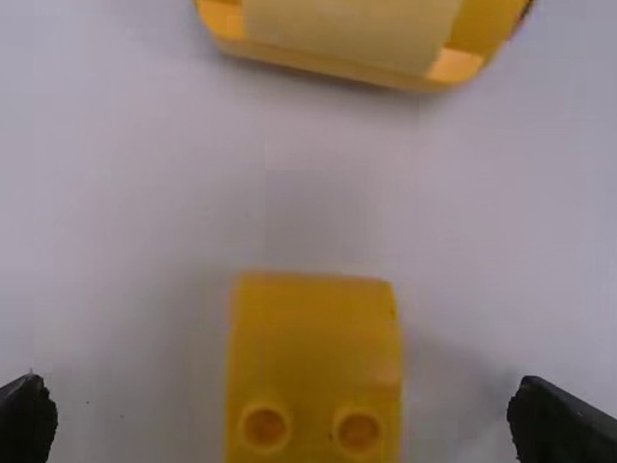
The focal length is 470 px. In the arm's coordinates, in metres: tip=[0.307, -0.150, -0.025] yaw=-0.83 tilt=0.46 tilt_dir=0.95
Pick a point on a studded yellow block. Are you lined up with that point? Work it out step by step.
Studded yellow block: pixel (315, 392)
Spot straight below the gripper: (277, 403)
Offset right in the picture ≈ 0.007 m
Offset up in the picture ≈ 0.007 m
Picture right, in the arm's axes = (cos(yaw), sin(yaw)) = (cos(-0.83), sin(-0.83)) = (0.675, -0.738)
Picture up, in the arm's axes = (-sin(yaw), cos(yaw)) = (0.738, 0.675)
Move = offset right × picture right + offset up × picture up = 0.007 × (0.675, -0.738) + 0.007 × (0.738, 0.675) = (0.010, 0.000) m
Target = tip + move = (0.307, -0.150) + (0.010, 0.000) = (0.317, -0.150) m
Length of the move = √(0.010² + 0.000²) = 0.010 m
Lined up (within 0.02 m)? 0.010 < 0.02, so yes
